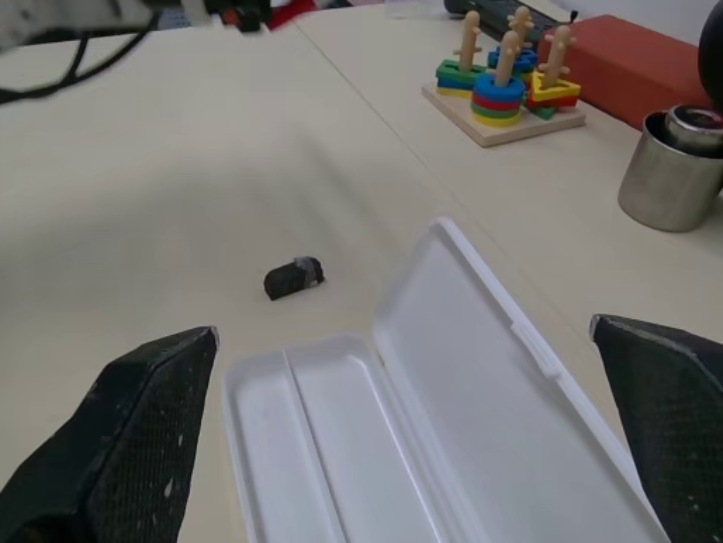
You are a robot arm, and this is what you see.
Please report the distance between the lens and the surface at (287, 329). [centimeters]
34.7 cm
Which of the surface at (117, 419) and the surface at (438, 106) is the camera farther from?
the surface at (438, 106)
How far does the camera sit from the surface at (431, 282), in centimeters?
28.5 cm
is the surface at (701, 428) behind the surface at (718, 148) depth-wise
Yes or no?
no
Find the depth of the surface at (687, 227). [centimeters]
44.5 cm
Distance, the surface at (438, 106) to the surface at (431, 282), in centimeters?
35.4 cm
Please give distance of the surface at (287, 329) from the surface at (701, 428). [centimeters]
29.1 cm
